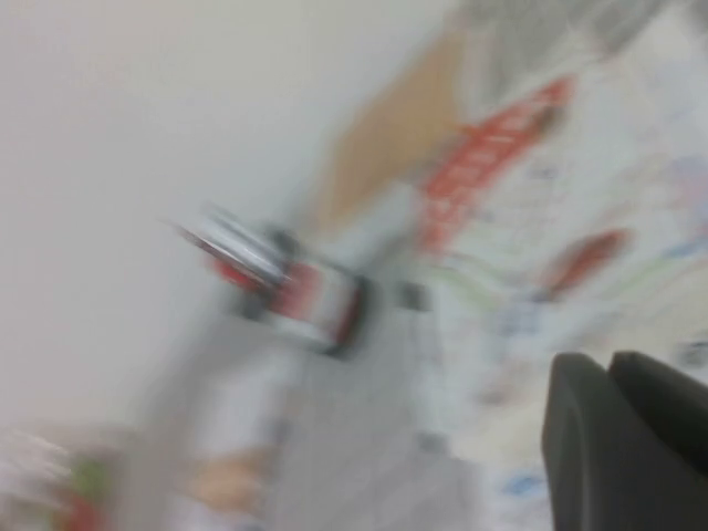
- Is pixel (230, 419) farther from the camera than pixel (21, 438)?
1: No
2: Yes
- 1: No
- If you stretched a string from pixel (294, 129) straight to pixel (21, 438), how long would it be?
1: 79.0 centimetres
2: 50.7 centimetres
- 1: 79.0 centimetres
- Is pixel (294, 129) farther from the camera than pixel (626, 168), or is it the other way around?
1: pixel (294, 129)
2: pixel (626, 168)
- 1: pixel (294, 129)
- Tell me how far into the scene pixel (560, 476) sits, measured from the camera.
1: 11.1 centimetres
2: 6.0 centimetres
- 1: 11.1 centimetres
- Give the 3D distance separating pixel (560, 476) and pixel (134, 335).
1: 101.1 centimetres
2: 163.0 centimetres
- 1: 101.1 centimetres
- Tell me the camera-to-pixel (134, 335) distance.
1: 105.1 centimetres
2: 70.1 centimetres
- 1: 105.1 centimetres
